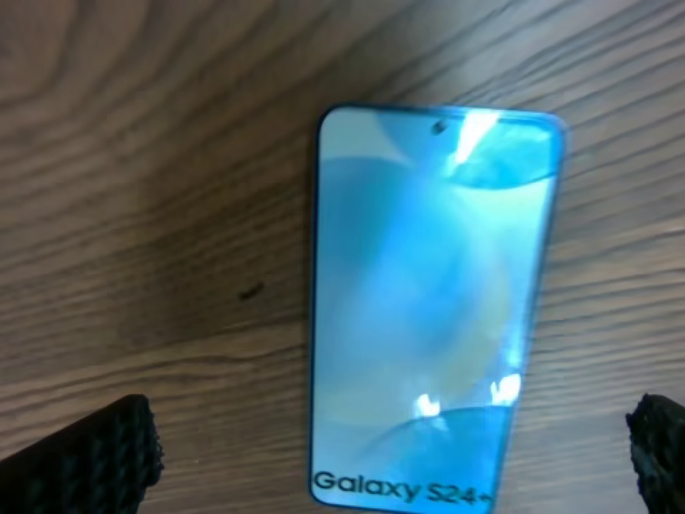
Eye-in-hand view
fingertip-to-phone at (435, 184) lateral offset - right by 0.7 in
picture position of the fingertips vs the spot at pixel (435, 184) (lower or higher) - lower
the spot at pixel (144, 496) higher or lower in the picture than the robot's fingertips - lower
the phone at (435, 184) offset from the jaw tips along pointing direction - 2.6 in
